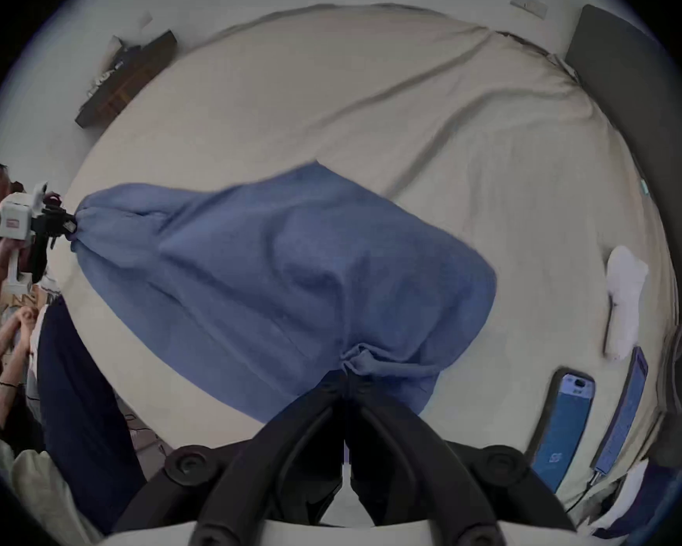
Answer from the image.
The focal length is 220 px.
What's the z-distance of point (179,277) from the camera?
About 16.3 centimetres.
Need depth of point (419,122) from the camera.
About 19.1 centimetres.
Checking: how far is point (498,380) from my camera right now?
About 12.5 centimetres.
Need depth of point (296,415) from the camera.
About 6.9 centimetres.
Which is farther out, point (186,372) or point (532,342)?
Point (186,372).
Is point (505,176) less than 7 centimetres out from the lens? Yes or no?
No.
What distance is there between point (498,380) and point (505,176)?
About 18.6 centimetres.
